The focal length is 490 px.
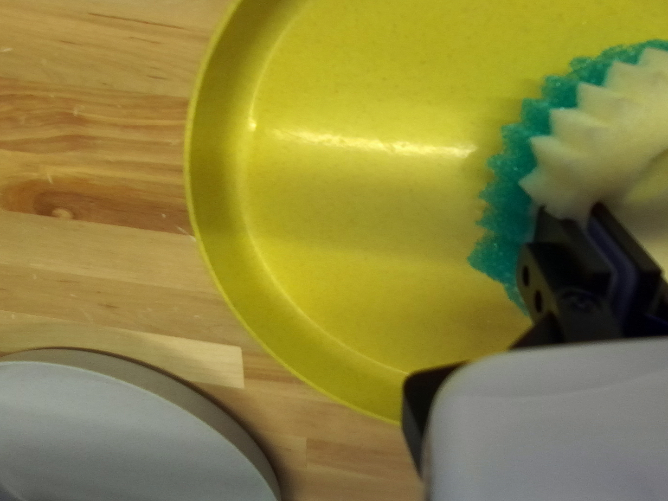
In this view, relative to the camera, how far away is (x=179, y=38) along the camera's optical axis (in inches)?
8.09

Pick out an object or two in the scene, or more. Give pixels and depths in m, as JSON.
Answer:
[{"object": "yellow plate", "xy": [322, 233], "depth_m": 0.235}]

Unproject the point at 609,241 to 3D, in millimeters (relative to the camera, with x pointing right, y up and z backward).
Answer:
(71, 2, -123)

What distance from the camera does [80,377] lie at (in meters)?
0.32

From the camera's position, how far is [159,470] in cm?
36.1

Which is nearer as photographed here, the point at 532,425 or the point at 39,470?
the point at 532,425

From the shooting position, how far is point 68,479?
0.39m

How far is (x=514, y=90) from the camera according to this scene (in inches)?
7.33

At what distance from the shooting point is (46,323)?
12.18 inches

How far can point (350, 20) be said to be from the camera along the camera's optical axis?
0.608ft

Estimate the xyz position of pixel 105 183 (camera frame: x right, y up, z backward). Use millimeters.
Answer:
(-110, 32, -249)

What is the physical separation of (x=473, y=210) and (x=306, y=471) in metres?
0.22

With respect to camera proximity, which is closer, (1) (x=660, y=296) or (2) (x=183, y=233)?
(1) (x=660, y=296)

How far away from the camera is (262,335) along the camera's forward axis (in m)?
0.25

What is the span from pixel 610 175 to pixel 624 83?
0.03 metres

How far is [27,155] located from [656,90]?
265 millimetres

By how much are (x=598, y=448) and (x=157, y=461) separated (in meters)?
0.36

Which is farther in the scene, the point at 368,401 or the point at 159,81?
the point at 368,401
